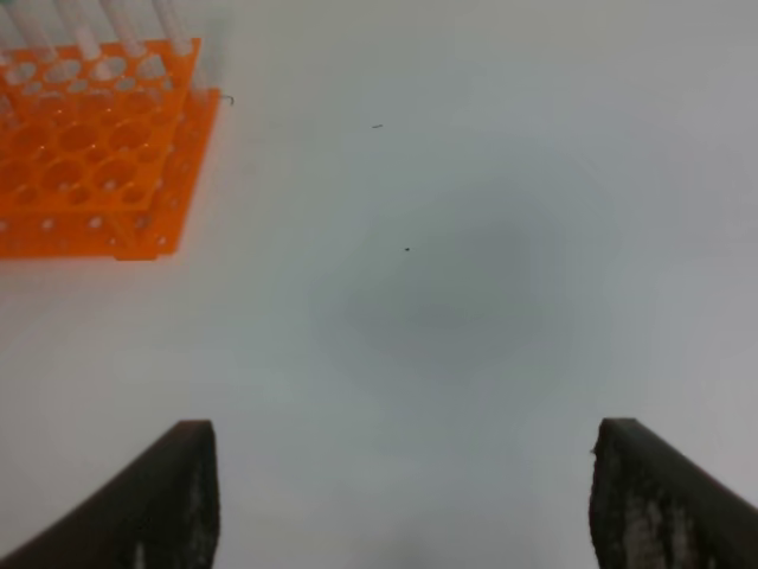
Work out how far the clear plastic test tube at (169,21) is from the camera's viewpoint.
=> Looks like 19.4 inches.
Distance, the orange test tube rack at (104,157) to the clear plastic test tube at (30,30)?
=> About 4.9 inches.
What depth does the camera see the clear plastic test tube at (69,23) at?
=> The camera is 19.7 inches from the clear plastic test tube at (69,23).
